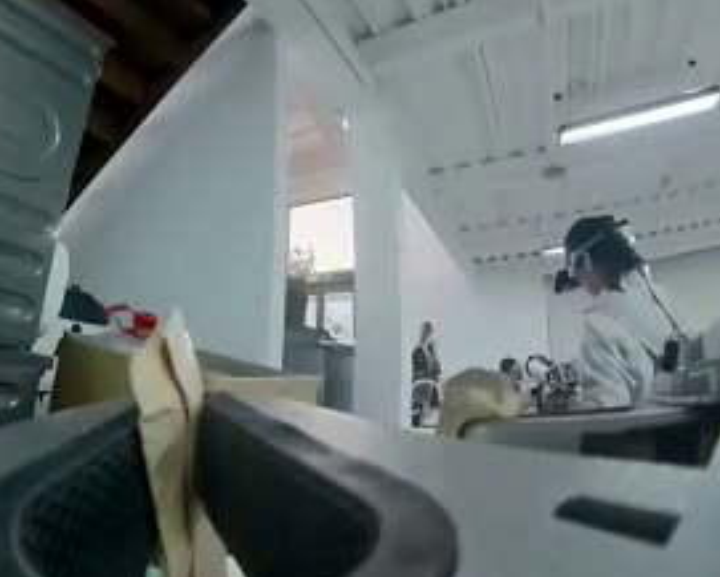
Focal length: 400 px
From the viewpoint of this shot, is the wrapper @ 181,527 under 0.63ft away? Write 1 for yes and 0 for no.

1

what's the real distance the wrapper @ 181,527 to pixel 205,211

5.4ft

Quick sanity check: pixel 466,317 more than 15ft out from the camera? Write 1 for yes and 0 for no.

1

